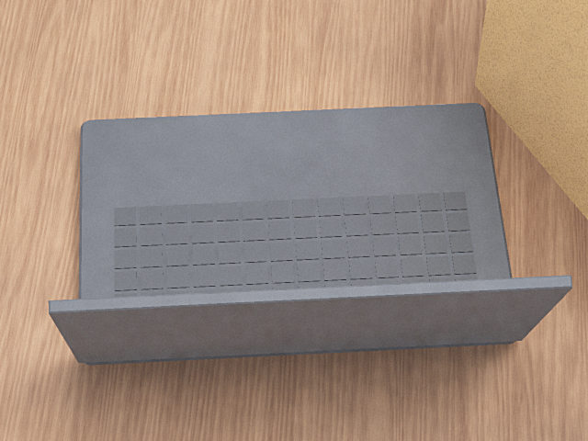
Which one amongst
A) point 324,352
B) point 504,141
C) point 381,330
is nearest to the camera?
point 381,330

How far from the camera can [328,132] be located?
4.347 feet

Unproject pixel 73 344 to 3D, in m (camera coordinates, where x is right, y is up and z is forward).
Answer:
(-0.146, -0.082, 1.138)

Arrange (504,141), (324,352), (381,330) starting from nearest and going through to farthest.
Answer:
(381,330) < (324,352) < (504,141)

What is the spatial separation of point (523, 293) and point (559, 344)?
19.8cm

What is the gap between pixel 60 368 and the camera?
121.8cm

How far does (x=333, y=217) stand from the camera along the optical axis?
1280mm

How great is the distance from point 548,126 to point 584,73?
0.091 metres

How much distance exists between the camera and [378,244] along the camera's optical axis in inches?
49.80

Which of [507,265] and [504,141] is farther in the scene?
[504,141]

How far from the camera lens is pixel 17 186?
1.308 metres

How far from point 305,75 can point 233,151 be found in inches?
4.01

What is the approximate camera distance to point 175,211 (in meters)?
1.280

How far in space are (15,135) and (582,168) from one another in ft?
1.431

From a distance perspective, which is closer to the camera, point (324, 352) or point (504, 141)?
point (324, 352)

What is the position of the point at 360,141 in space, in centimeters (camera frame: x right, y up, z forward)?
(5.1, 6.1, 132.1)

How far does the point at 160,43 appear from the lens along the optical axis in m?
1.390

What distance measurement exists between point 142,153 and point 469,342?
29.1 centimetres

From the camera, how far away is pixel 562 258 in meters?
1.275

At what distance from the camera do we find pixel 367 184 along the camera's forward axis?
1297 millimetres

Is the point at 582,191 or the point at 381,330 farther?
the point at 582,191

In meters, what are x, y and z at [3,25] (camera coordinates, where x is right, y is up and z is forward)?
(-0.237, 0.159, 1.400)

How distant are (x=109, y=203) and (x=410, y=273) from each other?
23.1cm
